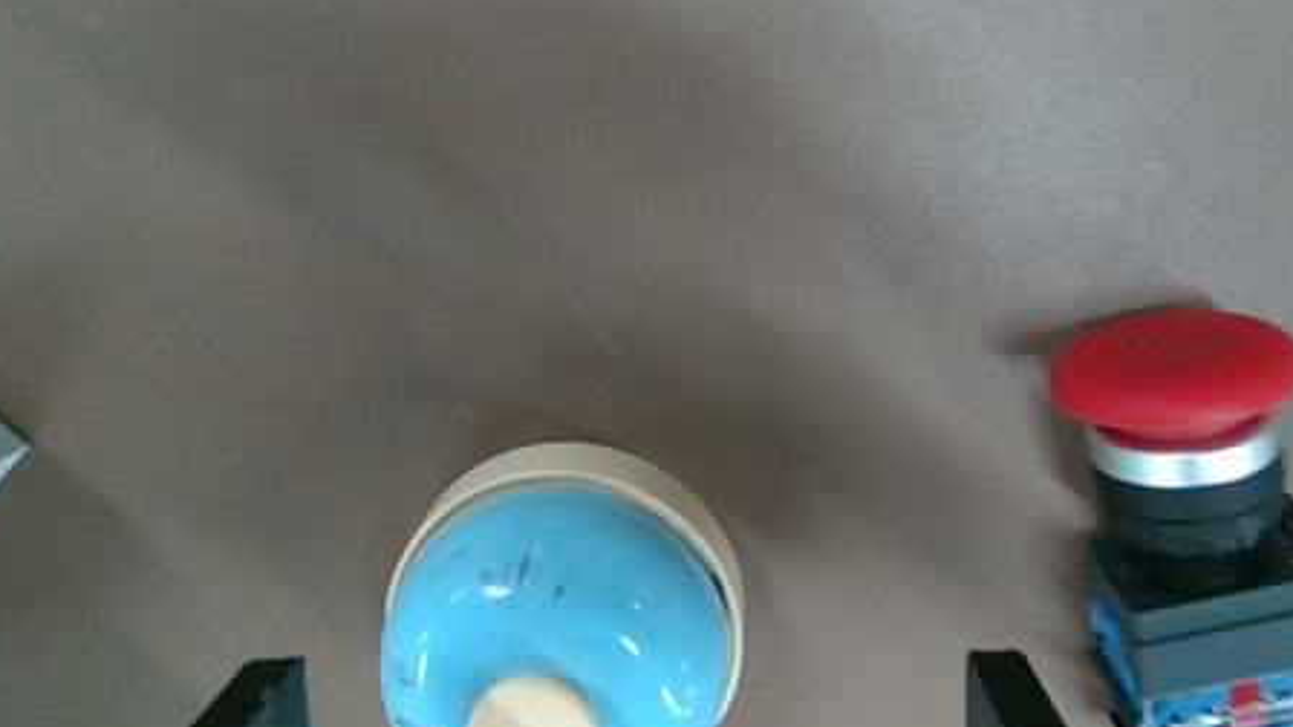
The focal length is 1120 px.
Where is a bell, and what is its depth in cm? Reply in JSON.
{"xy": [561, 682], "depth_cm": 16.8}
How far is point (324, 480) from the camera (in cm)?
20.4
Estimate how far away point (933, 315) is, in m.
0.195
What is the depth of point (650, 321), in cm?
19.6
